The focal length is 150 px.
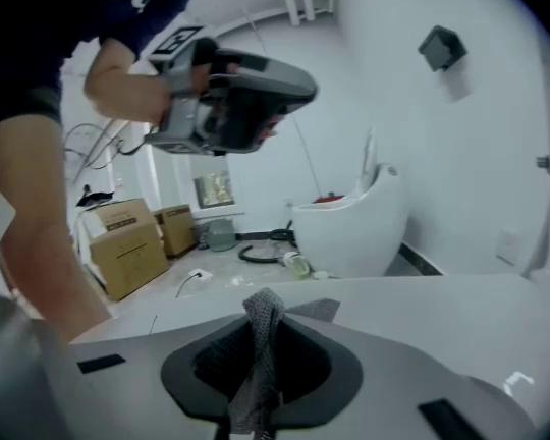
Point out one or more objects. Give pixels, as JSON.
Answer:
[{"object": "grey mesh cloth", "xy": [260, 367]}]

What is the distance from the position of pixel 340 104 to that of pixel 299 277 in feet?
5.69

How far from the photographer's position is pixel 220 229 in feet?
5.47

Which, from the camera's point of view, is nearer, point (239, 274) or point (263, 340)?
point (263, 340)

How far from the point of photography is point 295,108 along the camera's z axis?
16.3 centimetres

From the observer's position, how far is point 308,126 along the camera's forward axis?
152.9 centimetres

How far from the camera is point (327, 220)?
80.1 cm

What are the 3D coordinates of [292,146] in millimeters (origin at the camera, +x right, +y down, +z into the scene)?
(194, -793, 1601)

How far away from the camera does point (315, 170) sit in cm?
157.5

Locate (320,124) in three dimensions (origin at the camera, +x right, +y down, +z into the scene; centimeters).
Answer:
(47.6, -100.1, 148.9)

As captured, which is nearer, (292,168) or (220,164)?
(292,168)

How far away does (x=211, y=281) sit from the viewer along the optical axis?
1.00 meters

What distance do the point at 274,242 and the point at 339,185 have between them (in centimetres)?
90.3

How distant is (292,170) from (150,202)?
2.65 meters

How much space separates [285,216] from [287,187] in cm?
31.4

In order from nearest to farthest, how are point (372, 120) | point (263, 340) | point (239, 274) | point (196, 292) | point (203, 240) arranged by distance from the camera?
1. point (263, 340)
2. point (196, 292)
3. point (239, 274)
4. point (372, 120)
5. point (203, 240)

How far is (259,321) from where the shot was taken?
8.8 cm

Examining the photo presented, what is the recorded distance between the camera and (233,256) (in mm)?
1430
